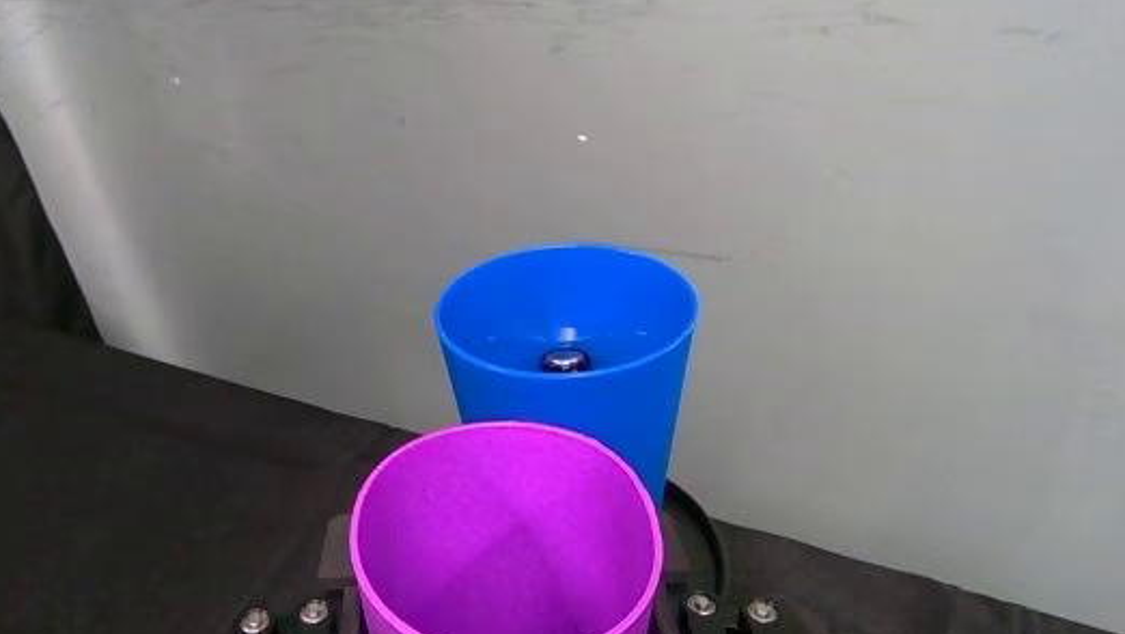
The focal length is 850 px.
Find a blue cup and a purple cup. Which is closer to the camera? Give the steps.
Blue cup: pixel (572, 337), depth ~ 23.8 cm
Purple cup: pixel (505, 538), depth ~ 14.7 cm
Comparison: 14.7 < 23.8
Closer: purple cup
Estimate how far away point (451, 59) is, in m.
0.658
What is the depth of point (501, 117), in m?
0.664
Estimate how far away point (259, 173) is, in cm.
82.3
